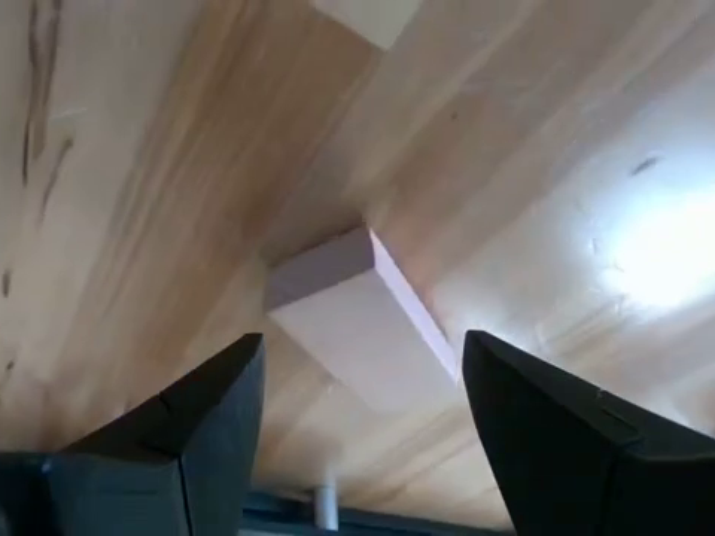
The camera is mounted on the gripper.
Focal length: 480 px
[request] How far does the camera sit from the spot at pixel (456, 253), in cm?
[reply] The spot at pixel (456, 253) lies at roughly 13.5 cm from the camera.
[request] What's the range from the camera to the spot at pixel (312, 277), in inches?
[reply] The spot at pixel (312, 277) sits 4.6 in from the camera.
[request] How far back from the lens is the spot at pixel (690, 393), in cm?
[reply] Measured from the camera, the spot at pixel (690, 393) is 21.2 cm away.
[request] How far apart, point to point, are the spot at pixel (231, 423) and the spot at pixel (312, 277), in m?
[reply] distance from the spot at pixel (231, 423) to the spot at pixel (312, 277) is roughly 0.048 m
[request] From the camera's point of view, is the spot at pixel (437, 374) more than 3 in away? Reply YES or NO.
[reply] YES.
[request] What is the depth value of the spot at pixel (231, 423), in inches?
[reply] The depth of the spot at pixel (231, 423) is 3.0 in.
